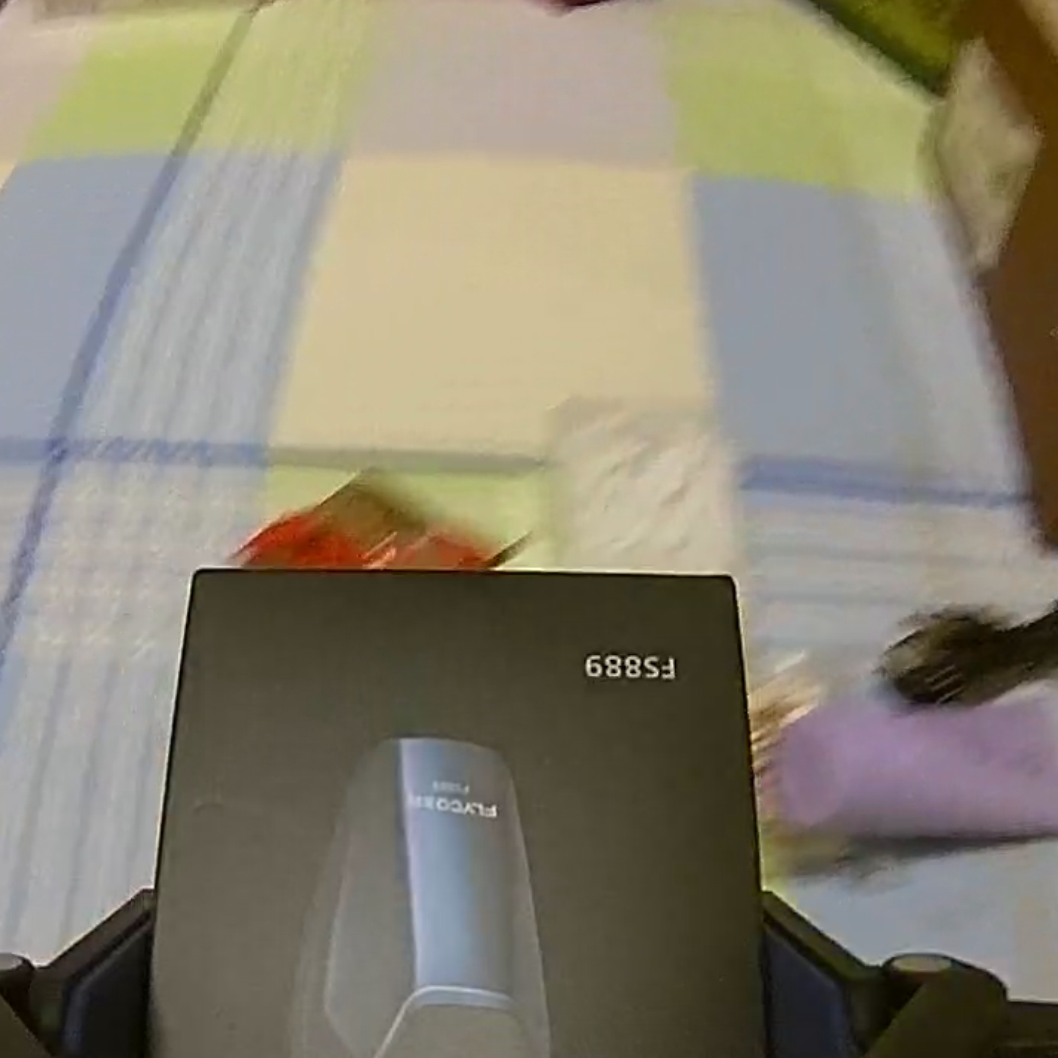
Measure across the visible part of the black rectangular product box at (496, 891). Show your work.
Physical span ≈ 7.4 cm
Endpoints: (158, 884), (760, 898)
Span in pixels = sqrt((760 - 158)^2 + (898 - 884)^2) = 602 px
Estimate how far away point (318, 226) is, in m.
0.411
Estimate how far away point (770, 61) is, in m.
0.505
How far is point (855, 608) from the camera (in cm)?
32.7
